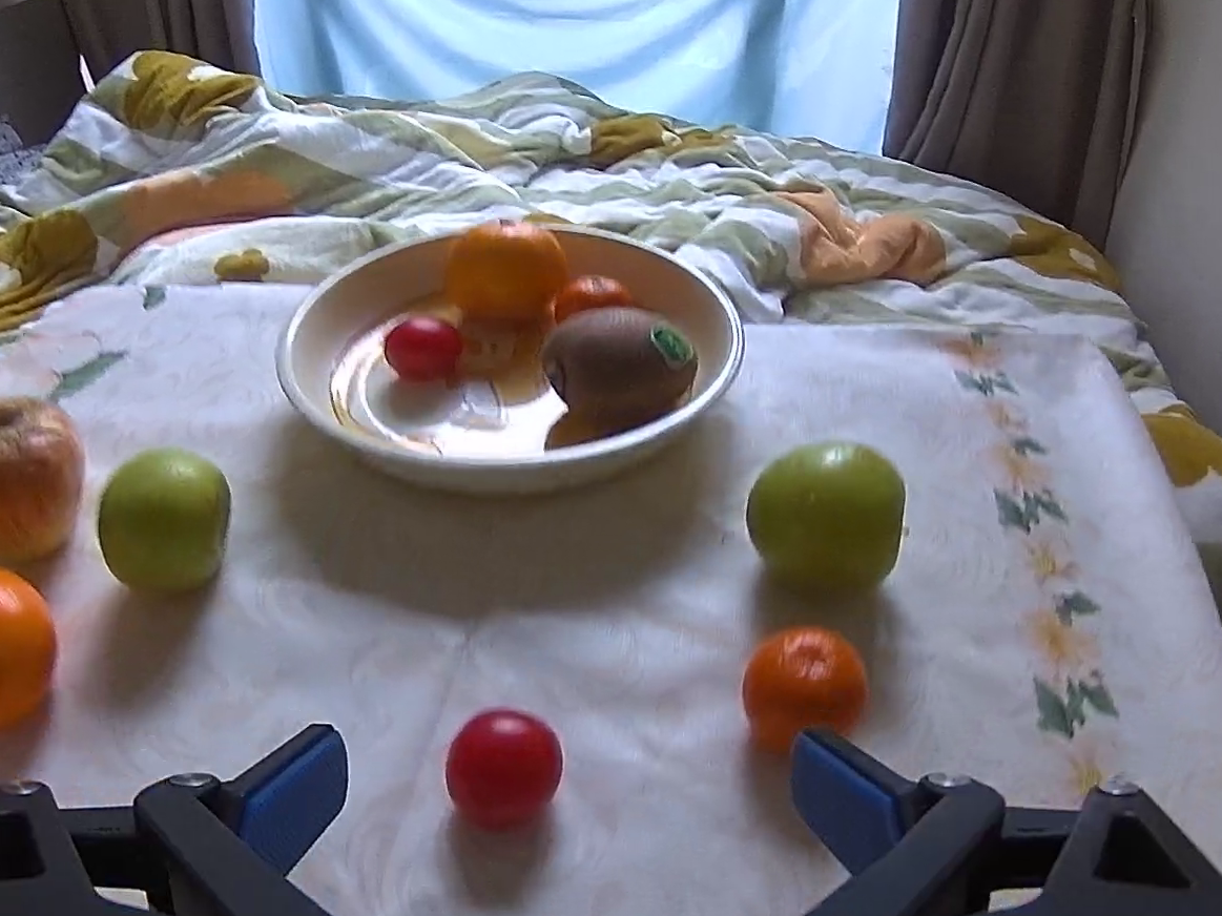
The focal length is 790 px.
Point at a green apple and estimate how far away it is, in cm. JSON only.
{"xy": [824, 514], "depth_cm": 23.4}
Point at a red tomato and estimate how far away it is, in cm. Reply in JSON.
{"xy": [502, 755], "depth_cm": 19.4}
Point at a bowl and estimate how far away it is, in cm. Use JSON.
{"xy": [479, 433], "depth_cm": 30.9}
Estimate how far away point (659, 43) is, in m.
1.26
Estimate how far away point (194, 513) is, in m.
0.24
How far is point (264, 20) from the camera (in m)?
1.27
